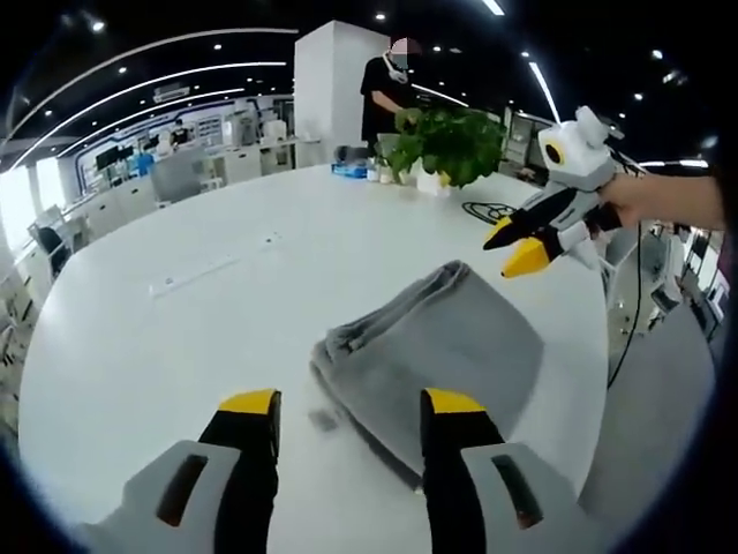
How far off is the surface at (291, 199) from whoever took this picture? About 0.626 m.
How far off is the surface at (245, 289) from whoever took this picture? About 0.316 m.
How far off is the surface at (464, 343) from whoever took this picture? About 0.214 m.
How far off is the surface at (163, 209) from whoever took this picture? About 0.632 m.
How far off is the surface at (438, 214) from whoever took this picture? About 0.577 m.
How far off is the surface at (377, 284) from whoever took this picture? About 0.337 m.
